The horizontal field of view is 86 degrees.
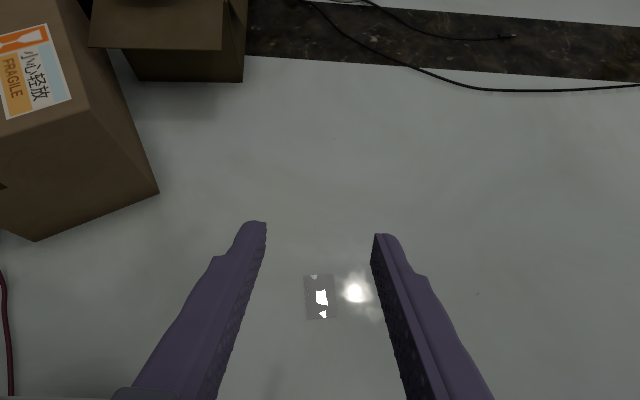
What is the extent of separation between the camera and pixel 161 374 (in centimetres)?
7.5

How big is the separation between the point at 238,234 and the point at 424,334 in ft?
0.278

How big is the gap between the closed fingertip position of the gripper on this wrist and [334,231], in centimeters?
32.5

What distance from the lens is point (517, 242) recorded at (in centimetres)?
50.3

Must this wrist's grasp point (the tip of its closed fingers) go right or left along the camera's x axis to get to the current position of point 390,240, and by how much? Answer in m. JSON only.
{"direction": "right", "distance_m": 0.032}

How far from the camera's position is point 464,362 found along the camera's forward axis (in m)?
0.088

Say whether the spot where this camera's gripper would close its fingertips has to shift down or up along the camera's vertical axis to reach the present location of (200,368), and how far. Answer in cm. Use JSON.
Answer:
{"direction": "down", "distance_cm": 1.7}

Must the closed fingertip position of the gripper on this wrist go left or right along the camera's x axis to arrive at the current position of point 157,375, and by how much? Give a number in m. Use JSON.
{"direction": "left", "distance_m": 0.035}

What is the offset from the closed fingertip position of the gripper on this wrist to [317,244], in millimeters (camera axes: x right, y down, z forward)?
(-3, 41, 314)

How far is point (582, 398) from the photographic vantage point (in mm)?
423

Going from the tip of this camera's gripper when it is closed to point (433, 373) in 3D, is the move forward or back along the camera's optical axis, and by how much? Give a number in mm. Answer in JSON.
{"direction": "back", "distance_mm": 83}

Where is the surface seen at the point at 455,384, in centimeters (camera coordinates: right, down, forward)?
(3.2, 4.3, 8.0)

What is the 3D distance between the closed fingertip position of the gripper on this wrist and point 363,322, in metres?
0.312

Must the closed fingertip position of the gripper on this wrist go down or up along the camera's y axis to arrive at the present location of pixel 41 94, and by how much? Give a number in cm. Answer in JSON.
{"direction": "up", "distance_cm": 12.1}

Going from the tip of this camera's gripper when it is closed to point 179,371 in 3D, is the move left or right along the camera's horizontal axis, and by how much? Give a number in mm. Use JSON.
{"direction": "left", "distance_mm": 30}

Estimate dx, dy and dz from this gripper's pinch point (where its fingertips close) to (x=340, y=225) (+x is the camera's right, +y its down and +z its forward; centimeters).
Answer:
(3.0, 1.6, 32.8)

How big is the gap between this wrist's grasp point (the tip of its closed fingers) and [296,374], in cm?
31.1

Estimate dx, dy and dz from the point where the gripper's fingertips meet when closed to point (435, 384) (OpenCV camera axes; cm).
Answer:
(2.8, 2.3, -8.6)

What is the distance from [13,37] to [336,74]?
43.4cm

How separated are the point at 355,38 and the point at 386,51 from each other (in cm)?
6.4
